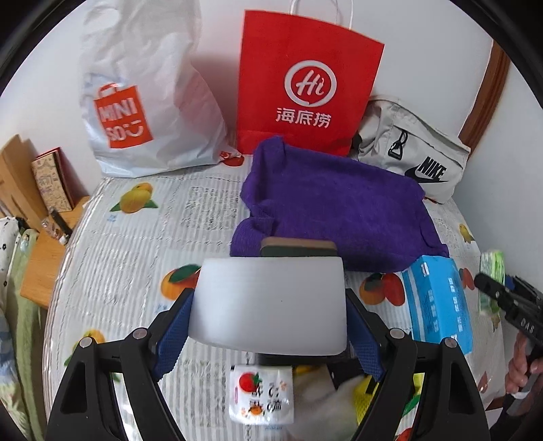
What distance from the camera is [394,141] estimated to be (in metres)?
0.332

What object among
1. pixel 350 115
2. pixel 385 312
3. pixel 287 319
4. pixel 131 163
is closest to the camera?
pixel 287 319

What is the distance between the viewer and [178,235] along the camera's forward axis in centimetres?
25.6

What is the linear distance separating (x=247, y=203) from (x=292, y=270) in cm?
16.2

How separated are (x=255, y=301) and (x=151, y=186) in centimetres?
29.3

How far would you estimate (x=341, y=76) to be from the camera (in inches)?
9.69

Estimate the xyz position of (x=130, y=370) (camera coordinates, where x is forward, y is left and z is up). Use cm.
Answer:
(4.7, 4.6, -4.5)

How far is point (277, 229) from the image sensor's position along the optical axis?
276 millimetres

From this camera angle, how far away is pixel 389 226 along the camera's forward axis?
12.37 inches

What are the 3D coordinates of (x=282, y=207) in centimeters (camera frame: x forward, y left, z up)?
(29.8, -2.1, 4.0)

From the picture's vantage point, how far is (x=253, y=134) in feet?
1.123

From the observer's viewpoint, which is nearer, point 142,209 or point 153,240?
point 153,240

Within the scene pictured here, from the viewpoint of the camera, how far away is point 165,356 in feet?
0.214

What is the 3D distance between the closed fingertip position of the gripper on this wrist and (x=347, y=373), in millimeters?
130

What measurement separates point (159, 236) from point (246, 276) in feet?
0.648

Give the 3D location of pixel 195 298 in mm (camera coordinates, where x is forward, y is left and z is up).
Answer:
(104, 39, -33)

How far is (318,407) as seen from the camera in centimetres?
14.8

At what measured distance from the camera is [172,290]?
21.6 cm

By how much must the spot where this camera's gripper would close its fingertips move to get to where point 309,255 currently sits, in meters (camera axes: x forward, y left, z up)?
(0.062, -0.038, 0.016)

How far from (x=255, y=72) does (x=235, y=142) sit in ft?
0.484

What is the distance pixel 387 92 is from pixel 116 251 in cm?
63.2

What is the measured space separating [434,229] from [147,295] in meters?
0.458

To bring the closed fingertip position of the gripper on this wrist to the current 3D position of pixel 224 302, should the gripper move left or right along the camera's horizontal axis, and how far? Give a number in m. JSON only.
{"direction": "left", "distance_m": 0.022}

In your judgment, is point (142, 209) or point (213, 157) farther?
point (213, 157)

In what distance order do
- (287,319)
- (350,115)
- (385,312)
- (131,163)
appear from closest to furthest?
(287,319)
(385,312)
(131,163)
(350,115)

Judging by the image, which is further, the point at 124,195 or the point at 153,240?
the point at 124,195

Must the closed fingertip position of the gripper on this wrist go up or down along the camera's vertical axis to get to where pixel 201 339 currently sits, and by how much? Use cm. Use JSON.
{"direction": "down", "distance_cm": 1.8}
